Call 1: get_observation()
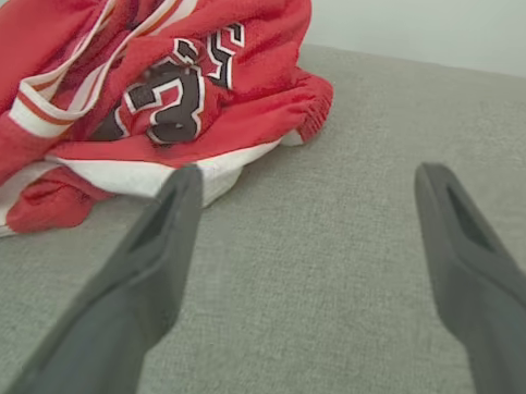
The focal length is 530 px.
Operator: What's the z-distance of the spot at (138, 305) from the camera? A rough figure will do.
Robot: 0.08 m
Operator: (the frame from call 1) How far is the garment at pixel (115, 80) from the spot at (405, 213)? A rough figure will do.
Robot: 0.17 m
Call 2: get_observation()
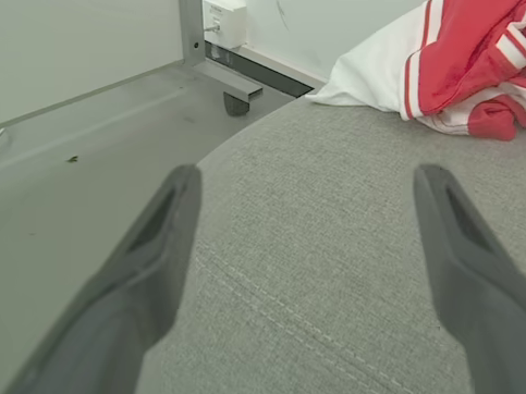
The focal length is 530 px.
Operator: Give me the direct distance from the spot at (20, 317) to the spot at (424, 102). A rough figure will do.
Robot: 0.53 m
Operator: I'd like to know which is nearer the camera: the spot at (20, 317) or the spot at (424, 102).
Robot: The spot at (424, 102)
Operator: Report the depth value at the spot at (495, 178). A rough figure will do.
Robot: 0.31 m
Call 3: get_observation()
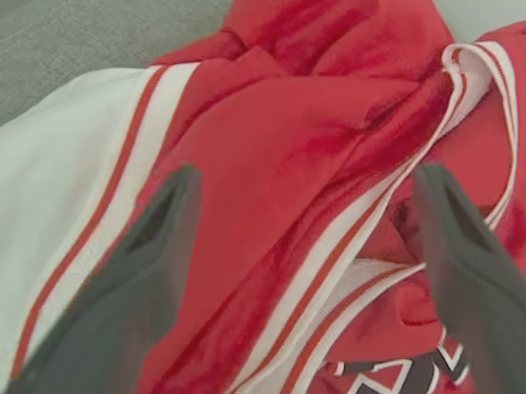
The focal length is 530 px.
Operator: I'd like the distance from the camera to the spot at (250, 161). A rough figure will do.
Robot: 0.19 m
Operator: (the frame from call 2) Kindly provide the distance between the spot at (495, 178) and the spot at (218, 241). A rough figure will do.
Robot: 0.17 m
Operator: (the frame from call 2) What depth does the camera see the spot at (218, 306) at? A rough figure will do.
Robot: 0.29 m
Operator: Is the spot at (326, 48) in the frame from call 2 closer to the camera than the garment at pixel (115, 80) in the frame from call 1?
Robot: No
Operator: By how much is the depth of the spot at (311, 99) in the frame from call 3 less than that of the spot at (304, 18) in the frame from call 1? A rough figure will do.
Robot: 0.15 m
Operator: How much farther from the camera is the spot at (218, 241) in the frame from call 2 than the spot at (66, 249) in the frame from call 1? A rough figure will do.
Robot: 0.05 m
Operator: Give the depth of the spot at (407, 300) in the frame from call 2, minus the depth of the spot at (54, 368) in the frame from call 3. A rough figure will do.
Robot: 0.19 m
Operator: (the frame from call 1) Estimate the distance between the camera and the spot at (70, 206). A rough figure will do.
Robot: 0.27 m
